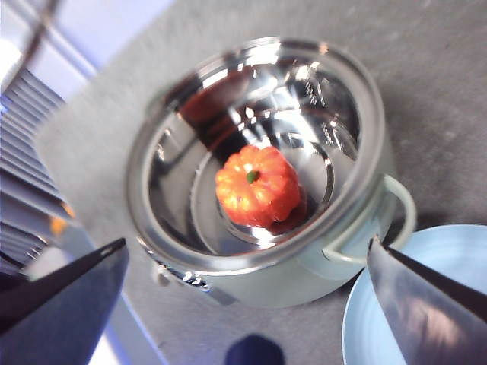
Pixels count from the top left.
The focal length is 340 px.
If the blue plate at (453,250) were pushed directly away from the centre of the photo, which way would it move in the image, left or right?
Answer: Right
Where would the blue plate at (453,250) land, bottom or top, once the image is given a quarter-turn counterclockwise?
Answer: Top
